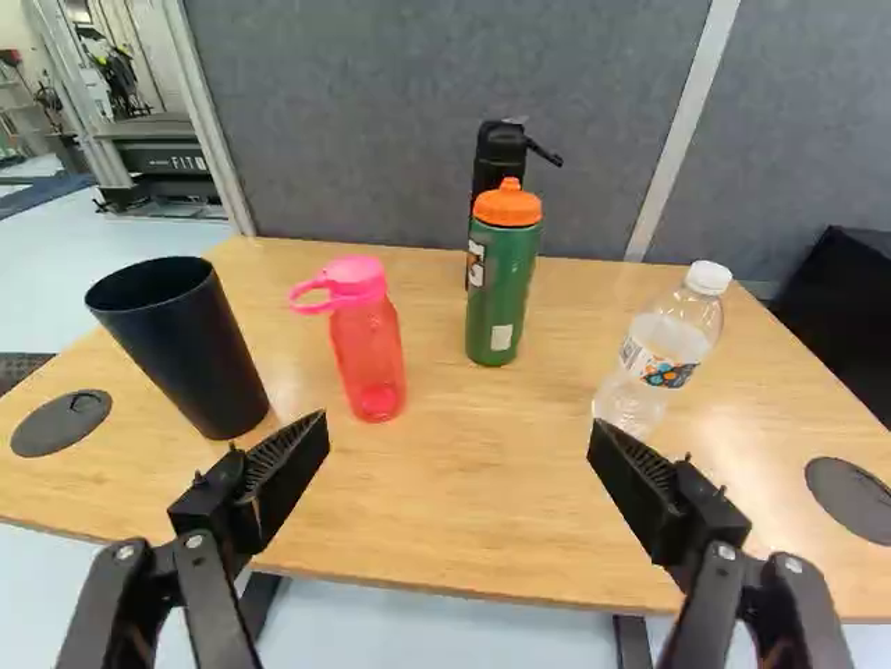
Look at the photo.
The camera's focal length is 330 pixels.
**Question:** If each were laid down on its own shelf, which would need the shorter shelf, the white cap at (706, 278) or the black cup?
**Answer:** The white cap

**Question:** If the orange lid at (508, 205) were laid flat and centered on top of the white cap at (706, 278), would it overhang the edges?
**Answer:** Yes

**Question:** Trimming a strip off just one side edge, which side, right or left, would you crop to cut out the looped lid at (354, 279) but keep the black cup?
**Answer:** Right

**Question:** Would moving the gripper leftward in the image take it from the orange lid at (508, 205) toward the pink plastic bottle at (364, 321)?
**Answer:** Yes

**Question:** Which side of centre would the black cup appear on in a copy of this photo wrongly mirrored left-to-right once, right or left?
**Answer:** Right

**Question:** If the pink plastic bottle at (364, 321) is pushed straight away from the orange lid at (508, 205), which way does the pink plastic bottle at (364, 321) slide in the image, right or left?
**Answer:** Left

